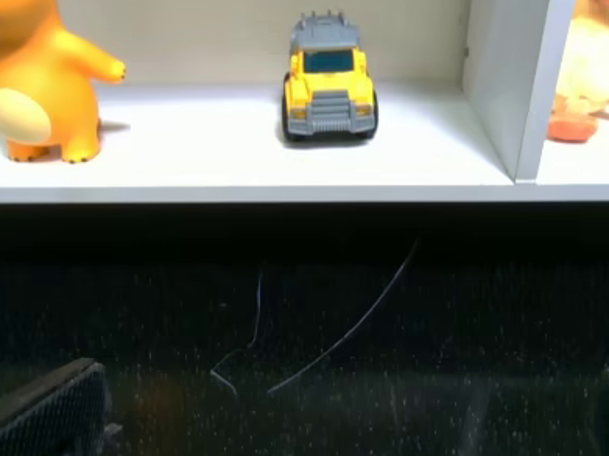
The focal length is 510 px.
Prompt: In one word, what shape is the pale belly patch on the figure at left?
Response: Oval

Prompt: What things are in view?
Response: An orange figure, a yellow and grey toy truck, a white shelf with a divider, part of an orange object at right, and a dark speckled surface below.

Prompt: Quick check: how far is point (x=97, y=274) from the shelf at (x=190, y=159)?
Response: 141 mm

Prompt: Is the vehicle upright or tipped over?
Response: Upright, on its wheels

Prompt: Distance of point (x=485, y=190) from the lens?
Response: 288 mm

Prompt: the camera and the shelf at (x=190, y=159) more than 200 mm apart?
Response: yes

